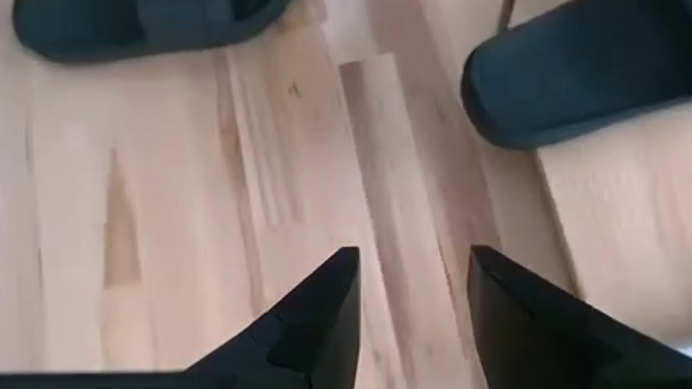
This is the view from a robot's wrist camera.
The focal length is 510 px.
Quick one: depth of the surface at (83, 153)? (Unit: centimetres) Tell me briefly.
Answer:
Its depth is about 42.3cm.
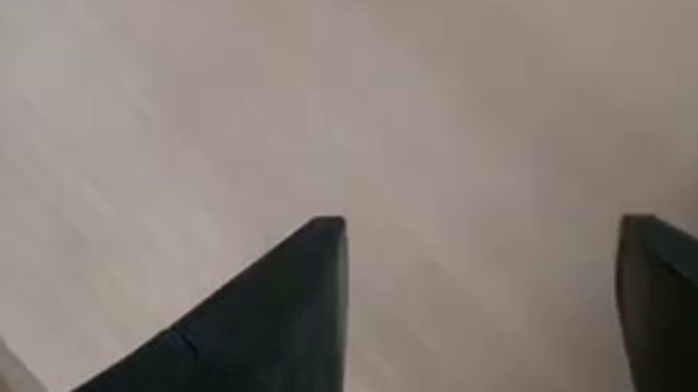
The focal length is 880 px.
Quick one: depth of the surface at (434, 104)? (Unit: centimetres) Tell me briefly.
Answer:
Its depth is about 24.3cm.
